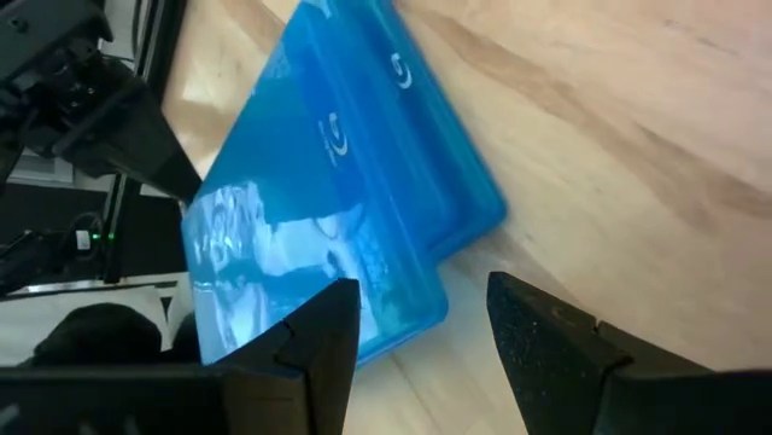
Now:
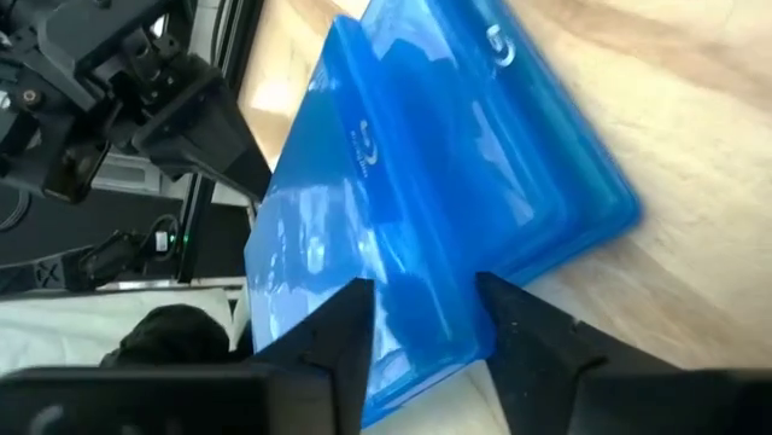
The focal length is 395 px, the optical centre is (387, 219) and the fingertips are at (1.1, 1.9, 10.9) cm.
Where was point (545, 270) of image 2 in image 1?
[444, 258]
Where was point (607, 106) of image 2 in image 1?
[490, 126]
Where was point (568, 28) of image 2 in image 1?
[465, 58]
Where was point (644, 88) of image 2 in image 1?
[517, 114]
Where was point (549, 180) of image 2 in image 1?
[446, 187]
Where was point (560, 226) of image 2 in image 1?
[455, 224]
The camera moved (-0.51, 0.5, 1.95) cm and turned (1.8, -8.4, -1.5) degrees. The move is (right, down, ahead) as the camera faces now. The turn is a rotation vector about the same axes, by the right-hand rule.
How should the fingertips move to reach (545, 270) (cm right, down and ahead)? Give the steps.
Same point in image 1: (444, 258)
Lens distortion: small
Corrected for the turn = (444, 258) rotated by (-1.8, 8.4, 1.5) degrees = (504, 274)
Disparity in x = 504 − 545 = -41 px
Pixels from centre = 504 − 387 = 117 px
Depth = (focal length × move right − pixels from centre × move ahead) ÷ disparity = (395 × (-0.51) − 117 × 1.95) ÷ (-41) = (-201.45 − 228.15) ÷ (-41) = -429.6 ÷ (-41) = 10.5 cm
Right of the camera = (x − centre x) × depth ÷ focal length = (545 − 387) × 10.5 ÷ 395 = 4.2 cm
Down from the camera = (y − centre y) × depth ÷ focal length = (270 − 219) × 10.5 ÷ 395 = 1.4 cm
Offset = (right, down, depth) − fingertips = (4.2, 1.4, 10.5) − (1.1, 1.9, 10.9) = (3.1, -0.5, -0.4) cm
Would the fingertips close on that exact spot? maybe
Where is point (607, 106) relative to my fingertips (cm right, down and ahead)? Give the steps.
Same point in image 1: (490, 126)
Lens distortion: small
Corrected for the turn = (490, 126) rotated by (-1.8, 8.4, 1.5) degrees = (556, 138)
Disparity in x = 556 − 607 = -51 px
Pixels from centre = 556 − 387 = 169 px
Depth = (focal length × move right − pixels from centre × move ahead) ÷ disparity = (395 × (-0.51) − 169 × 1.95) ÷ (-51) = (-201.45 − 329.55) ÷ (-51) = -531 ÷ (-51) = 10.4 cm
Right of the camera = (x − centre x) × depth ÷ focal length = (607 − 387) × 10.4 ÷ 395 = 5.8 cm
Down from the camera = (y − centre y) × depth ÷ focal length = (106 − 219) × 10.4 ÷ 395 = -3.0 cm
Offset = (right, down, depth) − fingertips = (5.8, -3.0, 10.4) − (1.1, 1.9, 10.9) = (4.7, -4.9, -0.5) cm
Would the fingertips close on that exact spot? no
